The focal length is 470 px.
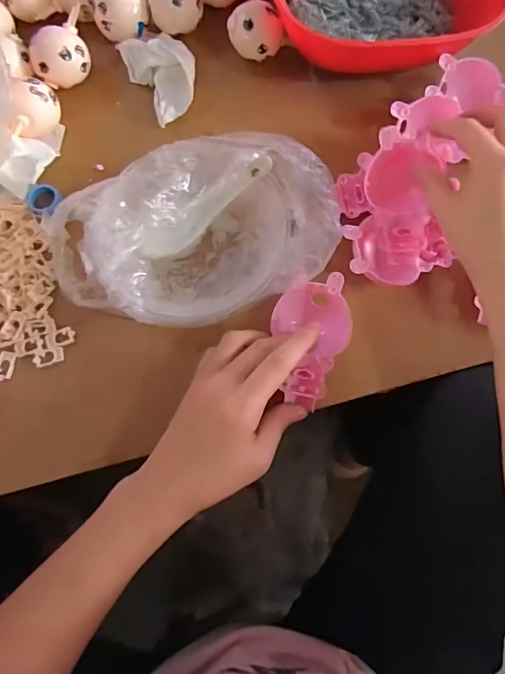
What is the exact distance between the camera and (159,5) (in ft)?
1.337

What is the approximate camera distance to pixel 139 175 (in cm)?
37.2

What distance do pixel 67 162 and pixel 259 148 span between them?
7.25 inches

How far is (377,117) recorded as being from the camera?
16.94 inches

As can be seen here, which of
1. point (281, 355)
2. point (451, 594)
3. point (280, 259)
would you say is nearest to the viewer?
point (281, 355)

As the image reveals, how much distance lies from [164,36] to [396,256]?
0.973 ft

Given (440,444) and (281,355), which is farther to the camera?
(440,444)

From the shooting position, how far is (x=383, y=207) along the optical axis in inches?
14.40

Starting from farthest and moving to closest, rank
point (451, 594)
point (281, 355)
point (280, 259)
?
1. point (451, 594)
2. point (280, 259)
3. point (281, 355)

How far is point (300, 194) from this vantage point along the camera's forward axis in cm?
34.2

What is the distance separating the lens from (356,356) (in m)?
0.382

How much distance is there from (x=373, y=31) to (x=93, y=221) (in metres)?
0.300

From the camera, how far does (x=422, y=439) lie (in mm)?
408

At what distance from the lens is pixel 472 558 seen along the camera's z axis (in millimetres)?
395

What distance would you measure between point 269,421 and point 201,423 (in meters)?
0.059

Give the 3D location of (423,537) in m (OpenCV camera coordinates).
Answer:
(0.145, 0.164, 0.409)

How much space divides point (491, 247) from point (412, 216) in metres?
0.082

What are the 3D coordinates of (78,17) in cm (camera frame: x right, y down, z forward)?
(-16.0, -29.7, 42.0)

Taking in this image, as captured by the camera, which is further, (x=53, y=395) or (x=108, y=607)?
(x=53, y=395)

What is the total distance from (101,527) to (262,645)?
161 mm

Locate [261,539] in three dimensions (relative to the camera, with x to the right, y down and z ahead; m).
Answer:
(0.016, 0.275, 0.690)

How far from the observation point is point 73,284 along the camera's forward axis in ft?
1.250

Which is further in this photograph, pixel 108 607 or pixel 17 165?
pixel 17 165
